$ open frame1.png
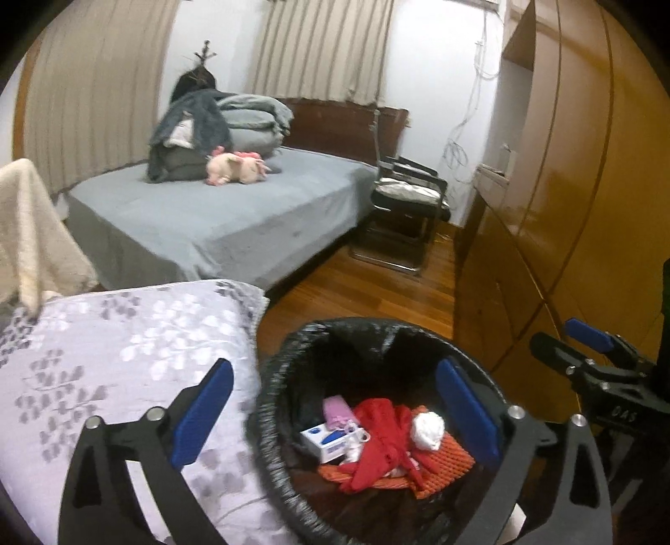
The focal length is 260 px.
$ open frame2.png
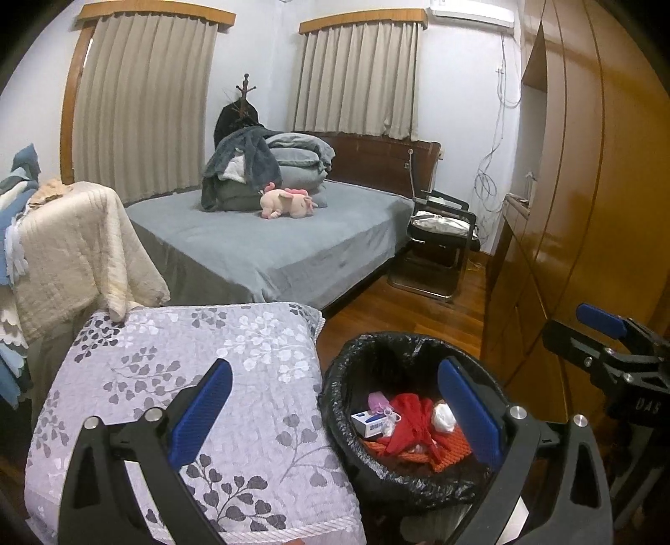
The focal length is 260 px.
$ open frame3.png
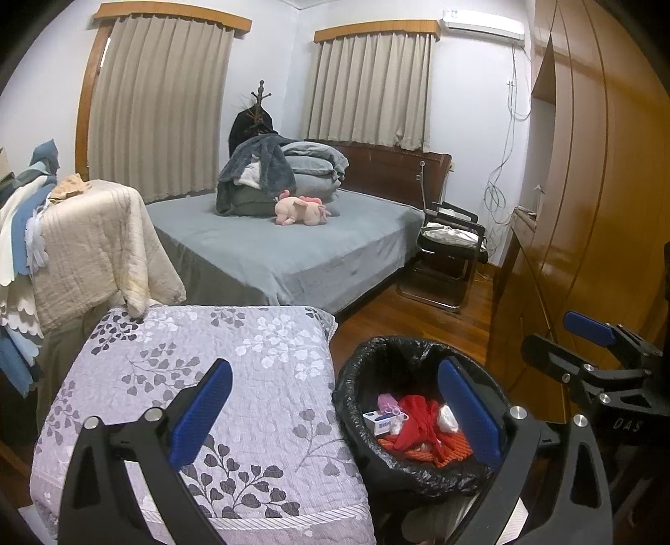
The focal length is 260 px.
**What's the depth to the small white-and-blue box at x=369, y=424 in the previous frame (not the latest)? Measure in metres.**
0.42

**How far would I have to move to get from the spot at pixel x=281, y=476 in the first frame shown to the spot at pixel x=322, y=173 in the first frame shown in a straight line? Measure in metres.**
1.55

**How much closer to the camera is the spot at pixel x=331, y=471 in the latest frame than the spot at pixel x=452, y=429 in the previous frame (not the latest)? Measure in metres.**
0.11

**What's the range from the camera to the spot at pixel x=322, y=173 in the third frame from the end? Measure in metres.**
1.47

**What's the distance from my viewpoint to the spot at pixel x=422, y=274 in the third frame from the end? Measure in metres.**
1.60

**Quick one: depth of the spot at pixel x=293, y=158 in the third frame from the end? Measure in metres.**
1.79

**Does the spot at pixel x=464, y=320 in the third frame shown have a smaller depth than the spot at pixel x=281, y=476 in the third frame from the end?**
No.

